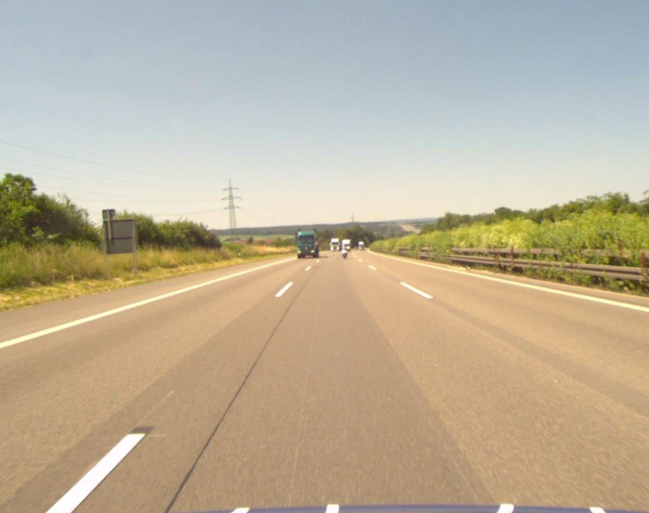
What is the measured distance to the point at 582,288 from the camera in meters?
15.1

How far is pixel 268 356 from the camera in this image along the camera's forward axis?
7.97 m

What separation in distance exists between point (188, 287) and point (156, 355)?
14.5 meters

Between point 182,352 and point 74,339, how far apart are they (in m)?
3.05

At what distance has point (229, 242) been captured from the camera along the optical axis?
233ft

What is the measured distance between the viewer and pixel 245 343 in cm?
896

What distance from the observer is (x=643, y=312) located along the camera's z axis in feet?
36.2

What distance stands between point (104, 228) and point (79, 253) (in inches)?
264

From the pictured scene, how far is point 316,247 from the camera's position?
6830 centimetres

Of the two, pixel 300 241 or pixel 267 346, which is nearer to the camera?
pixel 267 346

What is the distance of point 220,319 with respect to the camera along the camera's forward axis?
12.1 m

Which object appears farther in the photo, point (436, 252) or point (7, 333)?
point (436, 252)

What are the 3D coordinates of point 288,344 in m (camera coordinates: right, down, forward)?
(-0.61, 1.50, 8.83)

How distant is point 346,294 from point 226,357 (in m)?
9.49

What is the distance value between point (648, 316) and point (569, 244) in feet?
20.8

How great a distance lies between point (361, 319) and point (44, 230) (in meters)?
25.3

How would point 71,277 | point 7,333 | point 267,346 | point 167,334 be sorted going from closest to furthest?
point 267,346 < point 167,334 < point 7,333 < point 71,277

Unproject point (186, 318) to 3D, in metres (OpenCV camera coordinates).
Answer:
(-3.32, 1.51, 12.53)

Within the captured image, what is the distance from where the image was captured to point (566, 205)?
241 feet

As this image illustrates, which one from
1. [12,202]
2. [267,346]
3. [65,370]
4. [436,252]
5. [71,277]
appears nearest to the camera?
[65,370]

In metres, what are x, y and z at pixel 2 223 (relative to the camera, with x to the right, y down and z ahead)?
(-15.04, -1.56, 24.33)

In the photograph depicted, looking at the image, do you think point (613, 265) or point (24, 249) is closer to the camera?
point (613, 265)

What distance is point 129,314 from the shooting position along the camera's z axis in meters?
13.7
